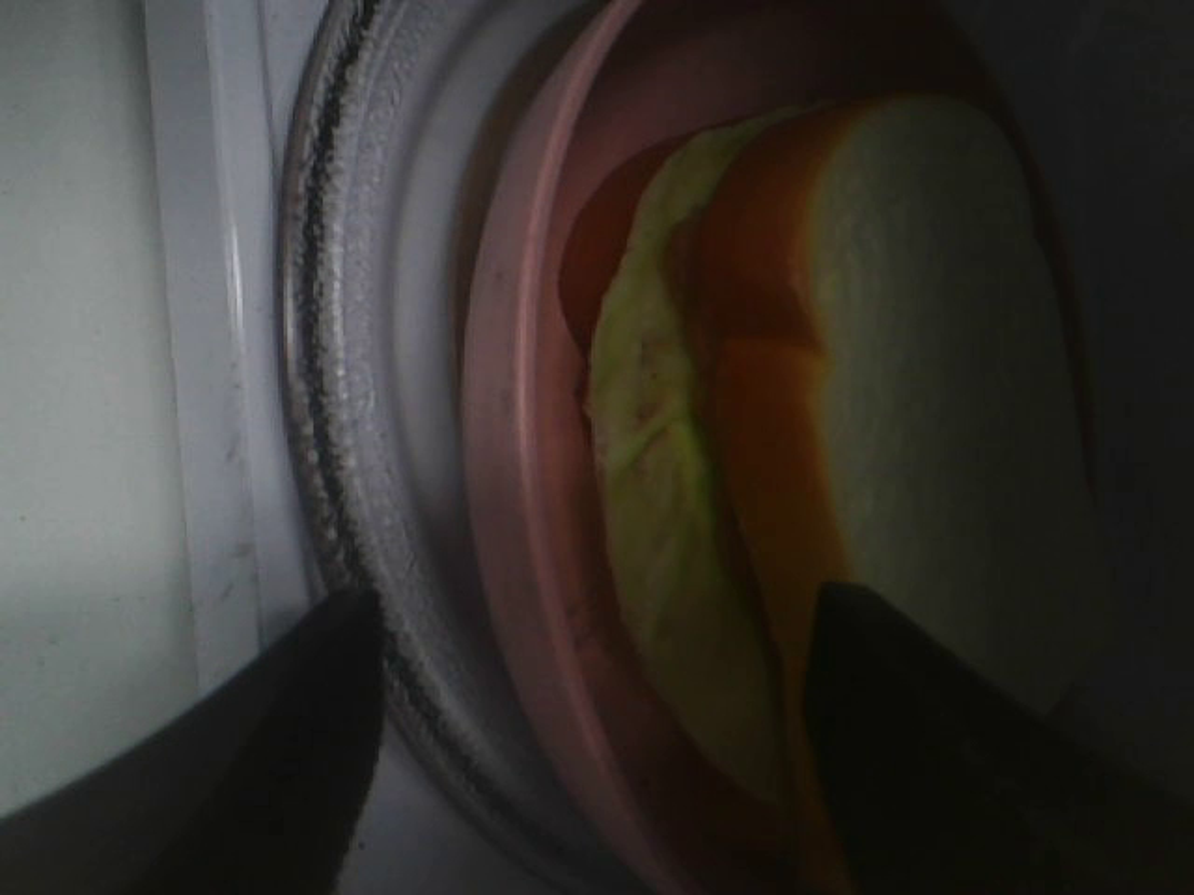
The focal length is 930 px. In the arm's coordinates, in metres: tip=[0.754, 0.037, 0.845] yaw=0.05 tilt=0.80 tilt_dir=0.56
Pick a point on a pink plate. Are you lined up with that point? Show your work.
Pink plate: pixel (513, 468)
Spot straight below the gripper: (537, 639)
Offset right in the picture ≈ -0.003 m
Offset up in the picture ≈ 0.023 m
Picture right, in the arm's axes = (cos(yaw), sin(yaw)) = (cos(0.05), sin(0.05)) = (0.999, 0.050)
Picture up, in the arm's axes = (-sin(yaw), cos(yaw)) = (-0.050, 0.999)
Move = offset right × picture right + offset up × picture up = -0.003 × (0.999, 0.050) + 0.023 × (-0.050, 0.999) = (-0.004, 0.023) m
New position = tip + move = (0.754, 0.037) + (-0.004, 0.023) = (0.750, 0.060) m
Length of the move = √((-0.004)² + 0.023²) = 0.023 m
Lined up (within 0.02 m)? 0.023 ≥ 0.02, so no
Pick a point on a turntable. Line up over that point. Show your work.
Turntable: pixel (357, 373)
Spot straight below the gripper: (537, 639)
Offset right in the picture ≈ -0.008 m
Offset up in the picture ≈ 0.037 m
Picture right, in the arm's axes = (cos(yaw), sin(yaw)) = (cos(0.05), sin(0.05)) = (0.999, 0.050)
Picture up, in the arm's axes = (-sin(yaw), cos(yaw)) = (-0.050, 0.999)
Move = offset right × picture right + offset up × picture up = -0.008 × (0.999, 0.050) + 0.037 × (-0.050, 0.999) = (-0.010, 0.037) m
New position = tip + move = (0.754, 0.037) + (-0.010, 0.037) = (0.744, 0.074) m
Length of the move = √((-0.010)² + 0.037²) = 0.038 m
Already lined up (within 0.02 m)? 0.038 ≥ 0.02, so no
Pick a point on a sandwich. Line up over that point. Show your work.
Sandwich: pixel (896, 373)
Spot straight below the gripper: (537, 639)
Offset right in the picture ≈ 0.068 m
Offset up in the picture ≈ 0.038 m
Picture right, in the arm's axes = (cos(yaw), sin(yaw)) = (cos(0.05), sin(0.05)) = (0.999, 0.050)
Picture up, in the arm's axes = (-sin(yaw), cos(yaw)) = (-0.050, 0.999)
Move = offset right × picture right + offset up × picture up = 0.068 × (0.999, 0.050) + 0.038 × (-0.050, 0.999) = (0.066, 0.041) m
New position = tip + move = (0.754, 0.037) + (0.066, 0.041) = (0.820, 0.078) m
Length of the move = √(0.066² + 0.041²) = 0.078 m
Already lined up (within 0.02 m)? 0.078 ≥ 0.02, so no
